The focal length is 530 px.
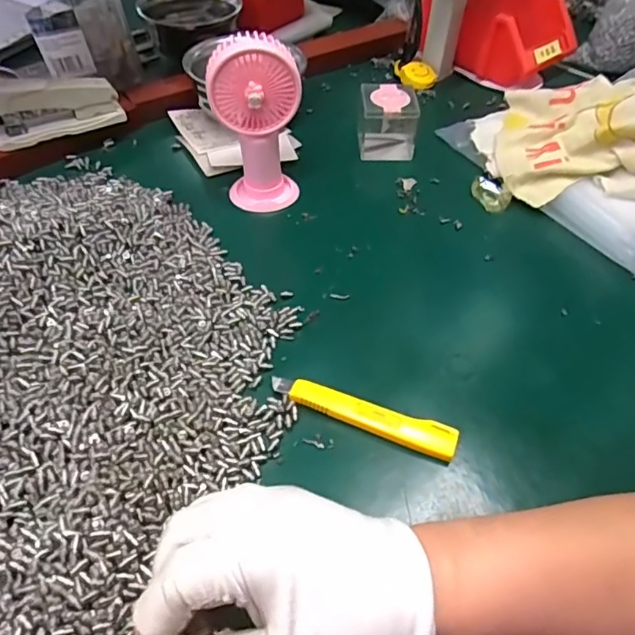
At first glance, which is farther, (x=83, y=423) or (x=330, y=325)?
(x=330, y=325)

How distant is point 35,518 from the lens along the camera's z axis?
30.4 centimetres

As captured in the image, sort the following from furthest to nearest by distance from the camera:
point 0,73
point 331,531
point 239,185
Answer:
point 0,73 → point 239,185 → point 331,531

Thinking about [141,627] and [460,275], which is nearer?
[141,627]

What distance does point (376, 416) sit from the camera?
1.146 feet

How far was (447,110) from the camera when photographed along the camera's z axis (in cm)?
63.7

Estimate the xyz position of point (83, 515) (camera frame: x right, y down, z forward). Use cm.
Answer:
(-13.1, 11.0, 29.8)

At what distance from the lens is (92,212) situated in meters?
0.458

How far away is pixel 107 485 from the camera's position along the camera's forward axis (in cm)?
30.5

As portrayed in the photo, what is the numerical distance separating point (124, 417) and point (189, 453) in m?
0.049

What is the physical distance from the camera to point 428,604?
0.219 meters

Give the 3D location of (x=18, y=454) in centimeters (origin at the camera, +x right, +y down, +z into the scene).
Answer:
(-18.4, 8.5, 32.8)

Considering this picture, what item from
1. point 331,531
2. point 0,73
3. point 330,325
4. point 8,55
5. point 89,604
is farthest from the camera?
point 8,55

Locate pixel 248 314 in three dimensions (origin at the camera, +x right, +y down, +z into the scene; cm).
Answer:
(-5.4, -0.3, 41.1)

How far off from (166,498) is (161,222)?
0.254 m

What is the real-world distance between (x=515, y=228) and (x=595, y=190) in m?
0.082

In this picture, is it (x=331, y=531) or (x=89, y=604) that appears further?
(x=89, y=604)

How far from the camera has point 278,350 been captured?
1.300 feet

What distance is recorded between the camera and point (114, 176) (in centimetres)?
52.9

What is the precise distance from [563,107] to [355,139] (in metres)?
0.213

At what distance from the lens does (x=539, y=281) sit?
0.456 metres

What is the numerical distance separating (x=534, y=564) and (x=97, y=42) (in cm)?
62.6

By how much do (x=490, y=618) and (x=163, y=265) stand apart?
33.8cm
